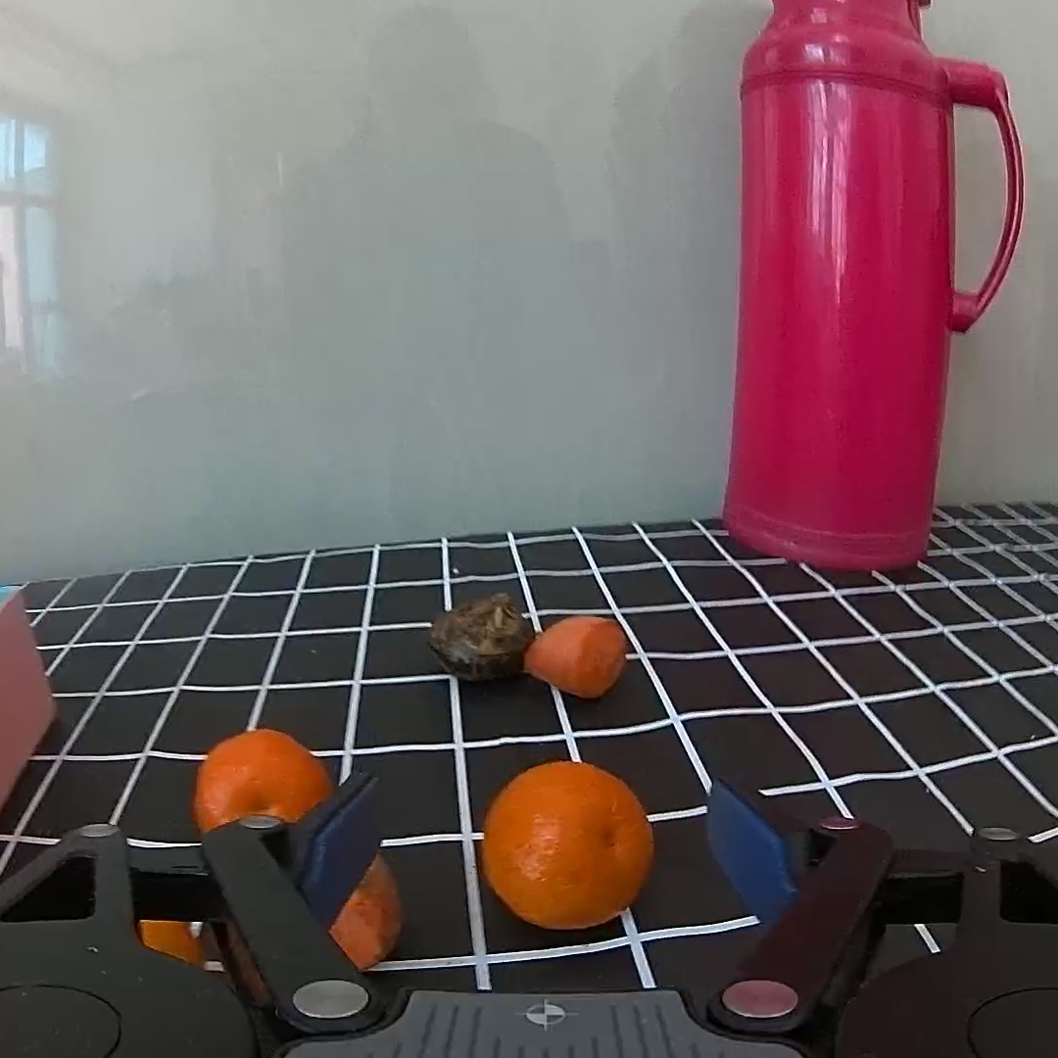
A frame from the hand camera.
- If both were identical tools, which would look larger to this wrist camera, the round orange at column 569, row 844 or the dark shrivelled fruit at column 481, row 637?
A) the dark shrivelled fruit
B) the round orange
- B
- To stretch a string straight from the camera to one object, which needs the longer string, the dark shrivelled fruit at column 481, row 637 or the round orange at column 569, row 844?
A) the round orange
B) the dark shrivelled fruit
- B
